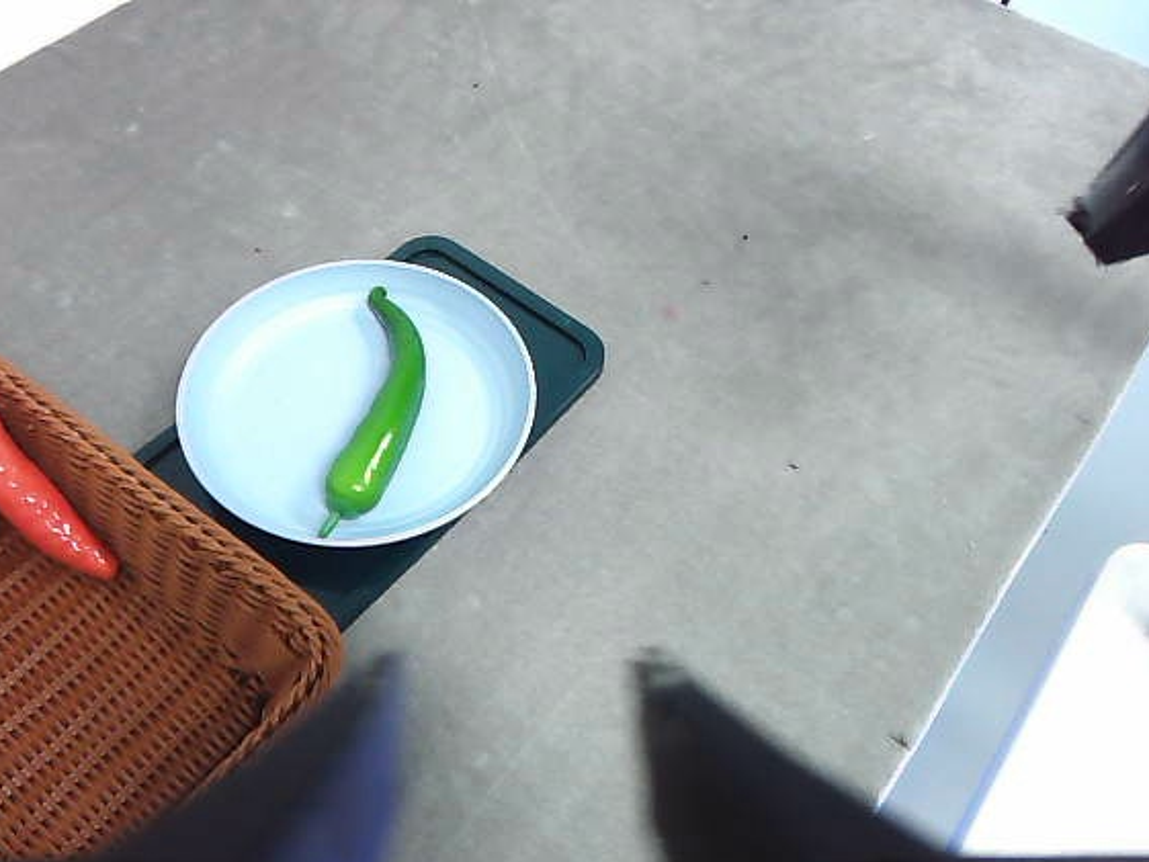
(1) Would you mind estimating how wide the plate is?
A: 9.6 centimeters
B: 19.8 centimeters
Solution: B
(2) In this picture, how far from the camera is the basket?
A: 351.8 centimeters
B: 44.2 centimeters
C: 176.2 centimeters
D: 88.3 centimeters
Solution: B
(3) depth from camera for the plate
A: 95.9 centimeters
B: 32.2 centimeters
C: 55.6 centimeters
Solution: C
